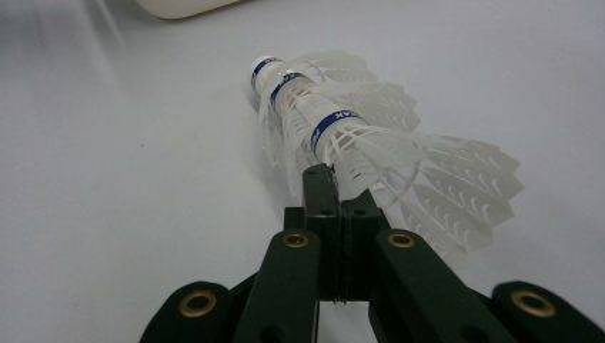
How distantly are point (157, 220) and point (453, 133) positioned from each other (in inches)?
6.38

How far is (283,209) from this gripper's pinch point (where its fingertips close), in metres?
0.042

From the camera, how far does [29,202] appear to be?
15.6 cm

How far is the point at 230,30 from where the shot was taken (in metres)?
0.249

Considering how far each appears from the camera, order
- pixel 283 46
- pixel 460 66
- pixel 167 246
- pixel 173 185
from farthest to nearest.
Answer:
pixel 283 46 → pixel 460 66 → pixel 173 185 → pixel 167 246

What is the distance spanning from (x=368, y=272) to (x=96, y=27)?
30.0 cm

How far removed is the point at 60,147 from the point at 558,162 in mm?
273

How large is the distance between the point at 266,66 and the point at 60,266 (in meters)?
0.137

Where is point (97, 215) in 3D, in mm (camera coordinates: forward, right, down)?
(150, -99, 21)

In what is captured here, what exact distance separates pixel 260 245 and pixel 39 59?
235mm

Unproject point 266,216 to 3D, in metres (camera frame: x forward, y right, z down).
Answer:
(0.147, -0.017, 0.021)

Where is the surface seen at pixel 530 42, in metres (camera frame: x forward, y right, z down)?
(0.225, 0.167, -0.094)

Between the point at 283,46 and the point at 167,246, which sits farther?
the point at 283,46

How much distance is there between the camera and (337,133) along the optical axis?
10.4cm

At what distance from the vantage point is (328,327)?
0.117 metres

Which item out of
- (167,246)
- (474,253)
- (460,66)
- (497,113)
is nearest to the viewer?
(474,253)

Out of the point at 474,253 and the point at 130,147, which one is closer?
the point at 474,253

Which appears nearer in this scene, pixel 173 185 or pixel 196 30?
pixel 173 185

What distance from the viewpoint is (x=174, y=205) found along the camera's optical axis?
0.498 ft

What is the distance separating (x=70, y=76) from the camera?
0.219 m

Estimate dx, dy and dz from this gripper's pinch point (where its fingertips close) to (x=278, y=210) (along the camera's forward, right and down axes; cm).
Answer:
(3.6, -2.0, 1.2)

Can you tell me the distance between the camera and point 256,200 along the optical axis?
0.499 feet

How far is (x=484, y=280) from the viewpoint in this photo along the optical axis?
0.110 m

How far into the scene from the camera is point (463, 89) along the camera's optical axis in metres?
0.196

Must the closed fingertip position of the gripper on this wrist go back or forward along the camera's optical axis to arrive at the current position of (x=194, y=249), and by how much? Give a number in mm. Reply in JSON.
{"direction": "forward", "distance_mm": 25}

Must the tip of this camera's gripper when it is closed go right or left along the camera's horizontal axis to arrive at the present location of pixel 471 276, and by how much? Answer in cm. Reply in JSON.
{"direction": "right", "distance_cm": 5.0}

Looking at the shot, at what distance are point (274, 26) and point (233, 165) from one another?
0.143 m
